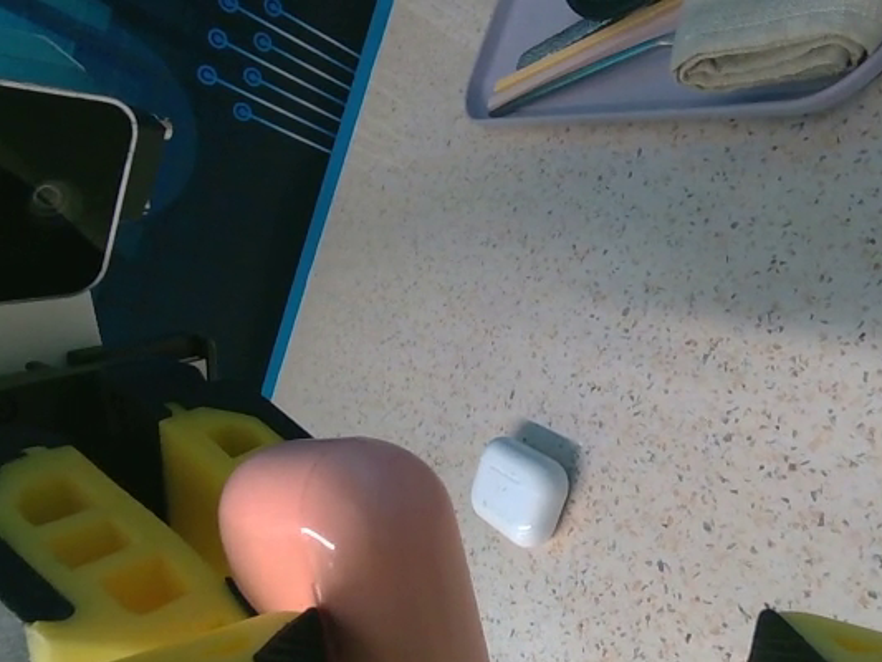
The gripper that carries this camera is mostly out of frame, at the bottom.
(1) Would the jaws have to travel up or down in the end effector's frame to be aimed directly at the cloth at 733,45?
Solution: up
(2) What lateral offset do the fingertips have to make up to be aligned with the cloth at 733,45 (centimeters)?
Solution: 7.2 cm to the right
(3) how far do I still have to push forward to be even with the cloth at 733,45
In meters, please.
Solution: 0.197 m
